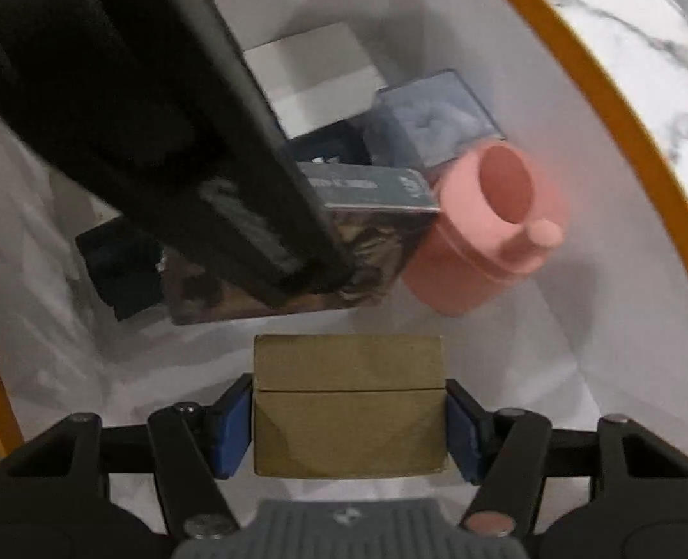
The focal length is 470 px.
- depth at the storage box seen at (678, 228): 14.0 cm
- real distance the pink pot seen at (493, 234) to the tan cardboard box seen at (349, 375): 7.9 cm
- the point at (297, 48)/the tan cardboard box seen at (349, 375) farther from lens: The point at (297, 48)
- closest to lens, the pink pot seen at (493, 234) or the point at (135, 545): The point at (135, 545)
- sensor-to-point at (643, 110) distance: 30.0 cm
